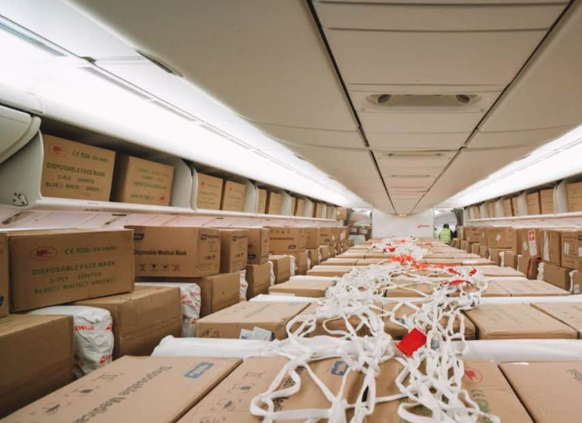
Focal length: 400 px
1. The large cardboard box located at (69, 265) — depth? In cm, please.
The distance from the camera to the large cardboard box located at (69, 265) is 173.7 centimeters.
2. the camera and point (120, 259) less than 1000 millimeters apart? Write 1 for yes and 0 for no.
0
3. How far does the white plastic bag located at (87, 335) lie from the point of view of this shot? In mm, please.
Measured from the camera, the white plastic bag located at (87, 335) is 1535 millimeters away.
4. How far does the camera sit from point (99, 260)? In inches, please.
Point (99, 260) lies at roughly 72.6 inches from the camera.
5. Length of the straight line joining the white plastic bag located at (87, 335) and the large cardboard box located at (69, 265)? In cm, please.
The Euclidean distance from the white plastic bag located at (87, 335) to the large cardboard box located at (69, 265) measures 36.0 centimeters.
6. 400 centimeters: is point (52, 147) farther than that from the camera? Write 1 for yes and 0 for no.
0
